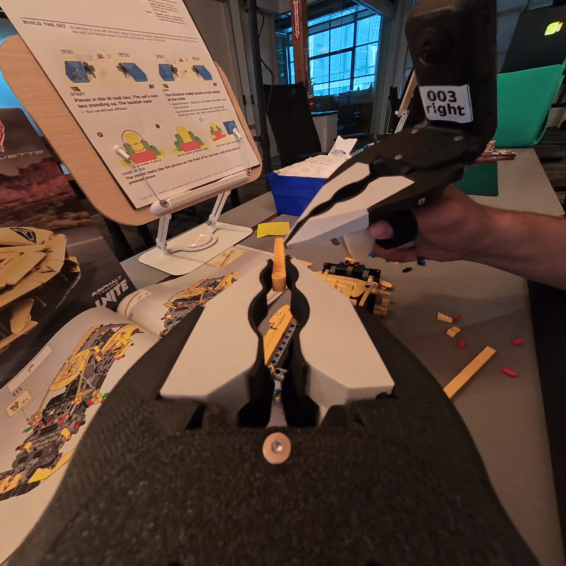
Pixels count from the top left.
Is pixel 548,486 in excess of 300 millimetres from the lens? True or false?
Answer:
False.
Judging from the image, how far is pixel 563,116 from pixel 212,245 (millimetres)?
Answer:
About 6729 millimetres.
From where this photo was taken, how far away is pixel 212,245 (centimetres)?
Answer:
About 53.3 centimetres.
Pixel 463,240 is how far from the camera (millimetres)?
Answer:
About 221 millimetres.
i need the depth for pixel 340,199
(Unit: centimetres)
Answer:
About 20.0 centimetres.
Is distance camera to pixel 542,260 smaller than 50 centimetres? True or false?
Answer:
True.
